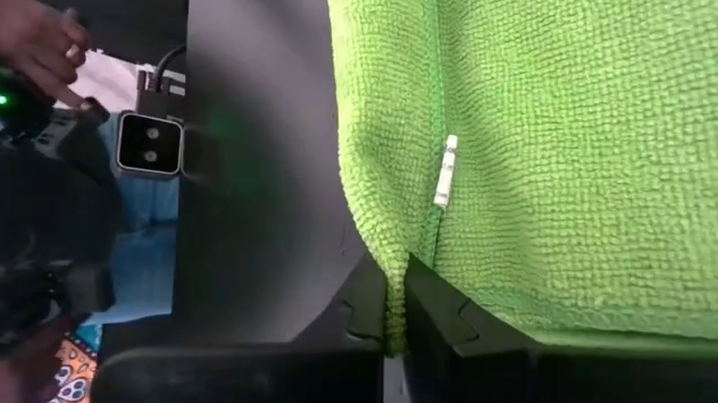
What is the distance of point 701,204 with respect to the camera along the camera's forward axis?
3.29 inches

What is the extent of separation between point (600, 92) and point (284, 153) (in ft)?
0.49

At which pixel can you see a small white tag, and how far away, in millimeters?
(445, 173), 124 millimeters

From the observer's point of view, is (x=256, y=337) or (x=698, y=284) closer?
(x=698, y=284)

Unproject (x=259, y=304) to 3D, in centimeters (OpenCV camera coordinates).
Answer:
(-5.6, 5.8, 20.7)

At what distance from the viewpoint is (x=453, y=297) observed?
0.07m

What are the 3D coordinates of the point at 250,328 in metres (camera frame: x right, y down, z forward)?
(-0.063, 0.074, 0.212)

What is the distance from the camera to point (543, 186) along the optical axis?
10.3 centimetres

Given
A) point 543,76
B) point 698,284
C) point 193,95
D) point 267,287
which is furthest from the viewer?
point 193,95

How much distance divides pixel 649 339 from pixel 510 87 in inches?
3.03

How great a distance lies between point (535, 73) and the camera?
11.0 cm

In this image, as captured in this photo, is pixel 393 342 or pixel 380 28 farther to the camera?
pixel 380 28

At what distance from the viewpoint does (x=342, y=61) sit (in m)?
0.12

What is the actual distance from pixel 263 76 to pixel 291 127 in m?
0.05

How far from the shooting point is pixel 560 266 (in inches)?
3.86

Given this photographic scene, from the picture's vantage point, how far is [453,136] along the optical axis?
12.6cm

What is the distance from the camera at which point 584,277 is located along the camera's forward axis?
0.09 m

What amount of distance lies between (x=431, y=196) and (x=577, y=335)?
0.06 meters
